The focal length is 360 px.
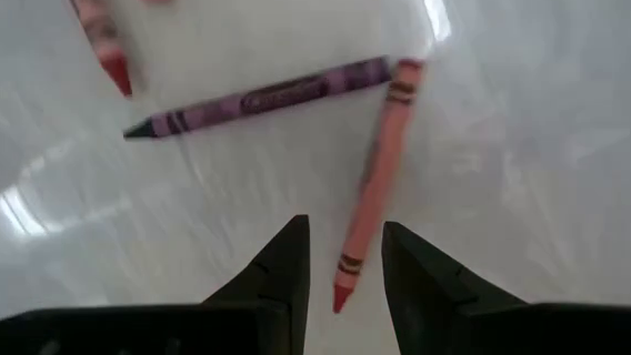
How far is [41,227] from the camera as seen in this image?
135mm

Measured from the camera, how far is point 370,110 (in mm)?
119

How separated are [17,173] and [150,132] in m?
0.055

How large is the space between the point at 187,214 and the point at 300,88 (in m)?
0.061

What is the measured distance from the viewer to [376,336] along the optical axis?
133 millimetres

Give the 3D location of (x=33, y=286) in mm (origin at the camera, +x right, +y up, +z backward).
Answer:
(-111, -43, -140)

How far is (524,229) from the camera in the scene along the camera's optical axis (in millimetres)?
122

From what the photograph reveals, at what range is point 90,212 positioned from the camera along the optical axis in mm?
133

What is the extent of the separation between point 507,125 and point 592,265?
0.057 metres

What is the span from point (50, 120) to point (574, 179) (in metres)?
0.181

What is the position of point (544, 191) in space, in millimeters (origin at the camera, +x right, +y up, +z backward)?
(76, -5, -119)

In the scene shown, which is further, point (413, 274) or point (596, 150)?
point (596, 150)

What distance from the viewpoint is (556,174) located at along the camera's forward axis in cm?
11.8

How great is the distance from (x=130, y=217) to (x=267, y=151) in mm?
57

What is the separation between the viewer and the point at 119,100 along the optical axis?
124mm

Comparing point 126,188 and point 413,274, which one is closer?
point 413,274

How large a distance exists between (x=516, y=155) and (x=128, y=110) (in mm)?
132

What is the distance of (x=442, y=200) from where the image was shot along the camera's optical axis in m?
0.122

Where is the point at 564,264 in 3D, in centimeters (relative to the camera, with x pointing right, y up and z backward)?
(8.5, -3.0, -12.3)

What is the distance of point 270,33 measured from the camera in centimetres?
11.7
